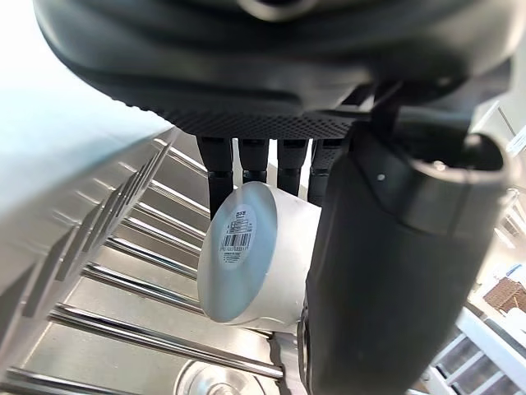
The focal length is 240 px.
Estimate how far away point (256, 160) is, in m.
0.138
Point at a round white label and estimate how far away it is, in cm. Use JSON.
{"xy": [236, 240], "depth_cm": 10.9}
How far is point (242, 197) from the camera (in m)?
0.120
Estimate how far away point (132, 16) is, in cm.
3.9
